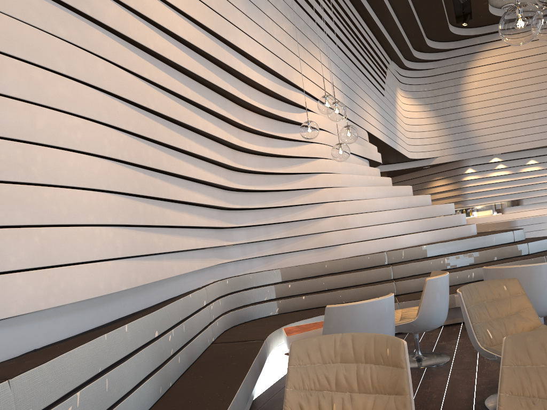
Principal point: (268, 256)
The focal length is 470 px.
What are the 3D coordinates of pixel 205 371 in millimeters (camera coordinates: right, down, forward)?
(-447, 835, 3391)

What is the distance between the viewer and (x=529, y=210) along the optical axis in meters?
13.5

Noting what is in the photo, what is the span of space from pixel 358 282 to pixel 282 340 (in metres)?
1.49

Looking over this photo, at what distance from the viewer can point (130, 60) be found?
2766 millimetres

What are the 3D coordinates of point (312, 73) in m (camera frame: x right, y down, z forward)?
(0.54, -2.20, 5.67)

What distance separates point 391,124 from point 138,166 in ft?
28.1

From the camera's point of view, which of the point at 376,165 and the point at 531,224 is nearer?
the point at 376,165

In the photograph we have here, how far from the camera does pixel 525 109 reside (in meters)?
12.2

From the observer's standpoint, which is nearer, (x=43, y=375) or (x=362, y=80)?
(x=43, y=375)

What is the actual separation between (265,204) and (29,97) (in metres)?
3.35

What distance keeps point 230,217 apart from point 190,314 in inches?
54.2

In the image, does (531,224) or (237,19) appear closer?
(237,19)

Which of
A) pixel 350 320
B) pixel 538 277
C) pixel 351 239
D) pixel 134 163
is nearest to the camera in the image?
pixel 134 163

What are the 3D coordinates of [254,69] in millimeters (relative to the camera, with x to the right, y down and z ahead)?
(-123, -1703, 4303)

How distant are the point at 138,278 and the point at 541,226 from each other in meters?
12.6

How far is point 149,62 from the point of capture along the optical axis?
297cm

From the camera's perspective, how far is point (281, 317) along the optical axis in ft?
17.3

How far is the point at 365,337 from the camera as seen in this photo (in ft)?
7.03

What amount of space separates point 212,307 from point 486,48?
37.9 ft

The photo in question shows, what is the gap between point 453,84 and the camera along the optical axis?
1256 centimetres

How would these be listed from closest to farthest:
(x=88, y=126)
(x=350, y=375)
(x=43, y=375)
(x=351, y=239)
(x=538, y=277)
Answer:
(x=43, y=375) → (x=350, y=375) → (x=88, y=126) → (x=538, y=277) → (x=351, y=239)

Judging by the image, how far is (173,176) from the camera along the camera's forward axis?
11.0ft

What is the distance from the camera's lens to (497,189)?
43.5 ft
